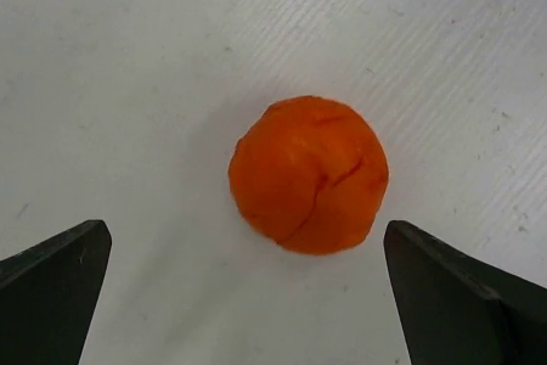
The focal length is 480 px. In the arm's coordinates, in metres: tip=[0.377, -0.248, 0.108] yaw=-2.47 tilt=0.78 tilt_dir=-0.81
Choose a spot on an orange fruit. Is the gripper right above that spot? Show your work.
Orange fruit: pixel (308, 172)
Spot straight below the gripper: (255, 212)
Error right in the image ≈ 0.019 m
Error up in the image ≈ 0.016 m
Image right, in the arm's axes = (cos(yaw), sin(yaw)) = (cos(-2.47), sin(-2.47)) = (-0.783, -0.622)
Image up, in the arm's axes = (-sin(yaw), cos(yaw)) = (0.622, -0.783)
Move = error right × image right + error up × image up = 0.019 × (-0.783, -0.622) + 0.016 × (0.622, -0.783) = (-0.005, -0.024) m
Goal = tip + move = (0.377, -0.248) + (-0.005, -0.024) = (0.372, -0.272) m
Distance to move = √((-0.005)² + (-0.024)²) = 0.025 m
Lined up (within 0.02 m)? 0.025 ≥ 0.02, so no
